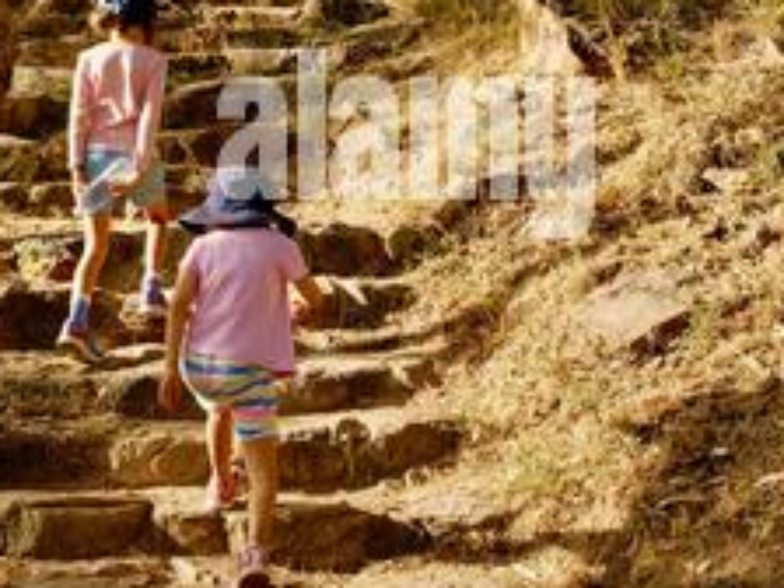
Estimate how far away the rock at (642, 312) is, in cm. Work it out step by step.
Endpoints: (584, 333), (686, 289)
Real size ≈ 36.1 cm
Size in pixels = √((686 - 584)² + (333 - 289)²) = 111 px
Focal length ≈ 1520 px
Distance from the camera = focal length · real size / size in pixels = 1520 · 36.1 / 111 = 494.3 cm
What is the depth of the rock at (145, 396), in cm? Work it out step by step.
Endpoints: (99, 397), (194, 397)
Real size ≈ 32.0 cm
Size in pixels = 194 - 99 = 95 px
Distance from the camera = focal length · real size / size in pixels = 1520 · 32.0 / 95 = 512.0 cm
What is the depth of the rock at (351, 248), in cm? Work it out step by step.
Endpoints: (300, 245), (386, 245)
Real size ≈ 34.9 cm
Size in pixels = 386 - 300 = 86 px
Distance from the camera = focal length · real size / size in pixels = 1520 · 34.9 / 86 = 616.8 cm
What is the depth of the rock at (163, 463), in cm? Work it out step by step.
Endpoints: (108, 460), (206, 458)
Real size ≈ 31.3 cm
Size in pixels = √((206 - 108)² + (460 - 458)²) = 98 px
Distance from the camera = focal length · real size / size in pixels = 1520 · 31.3 / 98 = 485.5 cm
